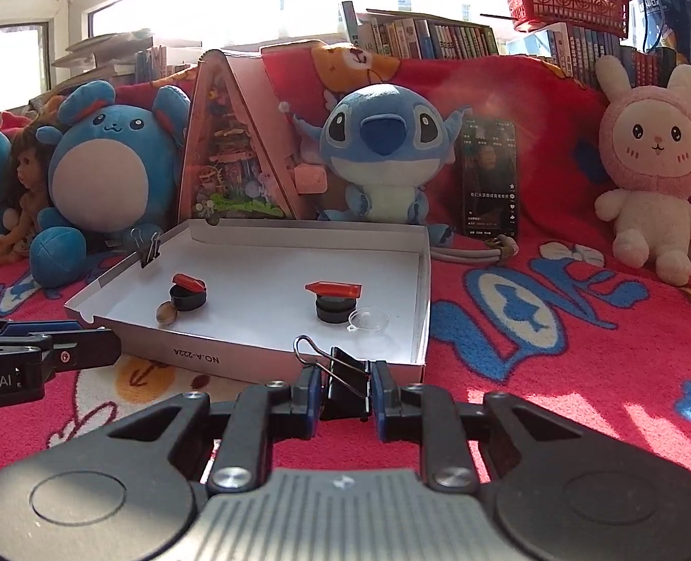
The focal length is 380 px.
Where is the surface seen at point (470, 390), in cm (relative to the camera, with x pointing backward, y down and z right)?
(-24.0, 7.5, 8.4)

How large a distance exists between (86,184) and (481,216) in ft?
1.675

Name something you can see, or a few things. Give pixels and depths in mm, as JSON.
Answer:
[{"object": "black binder clip", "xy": [347, 378], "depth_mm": 135}]

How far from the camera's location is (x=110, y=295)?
1.061 feet

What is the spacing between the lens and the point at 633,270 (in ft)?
1.182

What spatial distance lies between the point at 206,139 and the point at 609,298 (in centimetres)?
48.8

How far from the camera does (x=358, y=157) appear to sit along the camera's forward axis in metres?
0.394

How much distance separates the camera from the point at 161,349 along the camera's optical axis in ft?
0.835

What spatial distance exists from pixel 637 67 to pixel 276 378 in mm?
648

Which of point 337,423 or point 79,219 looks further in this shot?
point 79,219

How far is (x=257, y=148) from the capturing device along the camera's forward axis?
16.00 inches

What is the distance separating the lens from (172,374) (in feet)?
0.837

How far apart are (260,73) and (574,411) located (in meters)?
0.487

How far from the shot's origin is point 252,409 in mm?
83

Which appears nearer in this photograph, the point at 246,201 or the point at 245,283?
the point at 245,283

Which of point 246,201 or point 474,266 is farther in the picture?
point 246,201

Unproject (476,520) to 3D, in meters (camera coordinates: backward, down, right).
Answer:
(-0.045, 0.035, 0.019)

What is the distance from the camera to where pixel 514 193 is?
1.503ft
